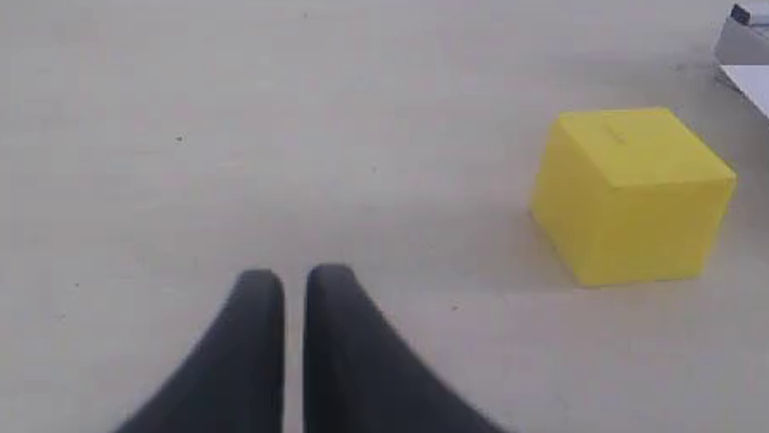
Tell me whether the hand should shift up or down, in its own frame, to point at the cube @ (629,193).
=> Down.
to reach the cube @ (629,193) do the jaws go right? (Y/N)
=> Y
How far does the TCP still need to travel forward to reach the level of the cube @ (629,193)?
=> About 23.1 cm.
